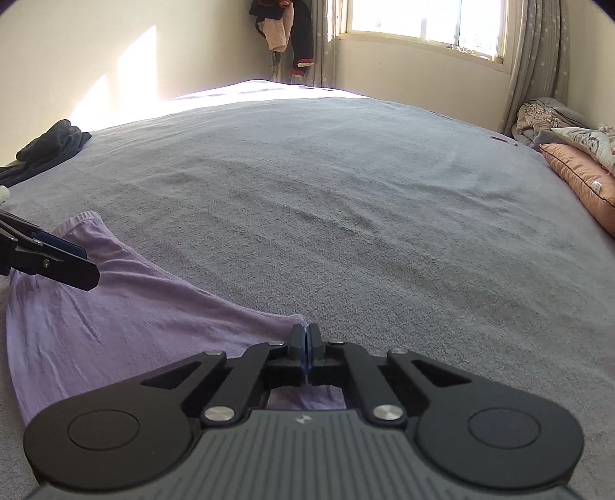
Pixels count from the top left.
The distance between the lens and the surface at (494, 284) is 0.218 m.
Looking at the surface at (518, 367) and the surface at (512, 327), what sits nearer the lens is the surface at (518, 367).
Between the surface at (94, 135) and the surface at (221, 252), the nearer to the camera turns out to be the surface at (221, 252).
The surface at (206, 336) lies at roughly 0.165 m from the camera.
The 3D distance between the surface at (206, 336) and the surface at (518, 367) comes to 0.217 m.
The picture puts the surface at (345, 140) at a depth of 0.525 m.
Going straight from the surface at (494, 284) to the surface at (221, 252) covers 0.247 m.
